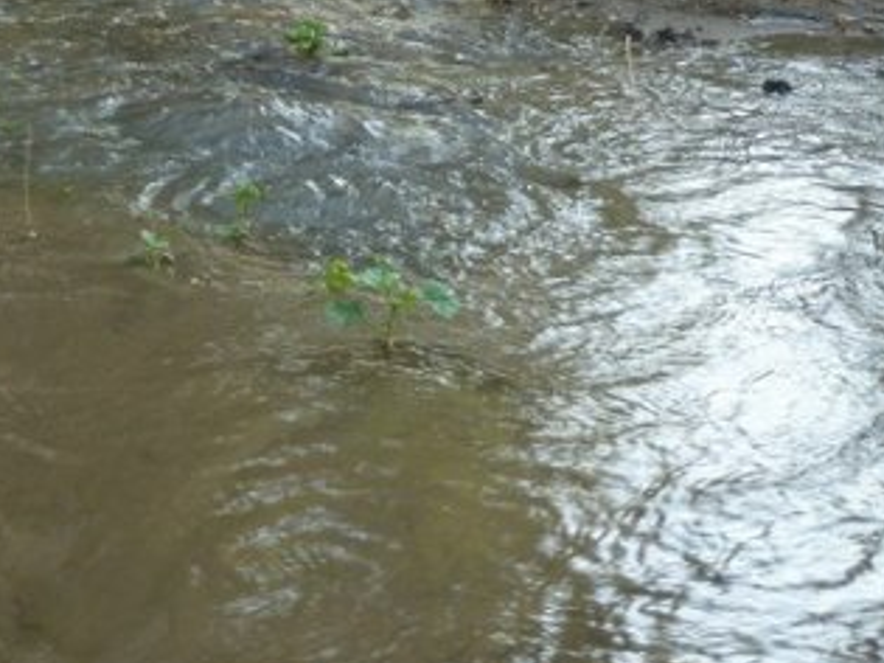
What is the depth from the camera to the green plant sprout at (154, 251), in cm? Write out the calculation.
Edge pixels: (128, 257), (175, 257)
Physical size across the view ~ 11.1 cm
Size in pixels = 175 - 128 = 47 px
Focal length ~ 1490 px
Distance = focal length * physical size / size in pixels = 1490 * 11.1 / 47 = 351.9 cm
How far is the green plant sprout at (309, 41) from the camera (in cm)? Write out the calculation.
Edge pixels: (284, 36), (328, 36)
Physical size across the view ~ 15.7 cm
Size in pixels = 328 - 284 = 44 px
Distance = focal length * physical size / size in pixels = 1490 * 15.7 / 44 = 531.7 cm
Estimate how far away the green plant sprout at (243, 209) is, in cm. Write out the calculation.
Edge pixels: (252, 180), (231, 243)
Physical size across the view ~ 16.9 cm
Size in pixels = sqrt((252 - 231)**2 + (243 - 180)**2) = 66 px
Distance = focal length * physical size / size in pixels = 1490 * 16.9 / 66 = 381.5 cm
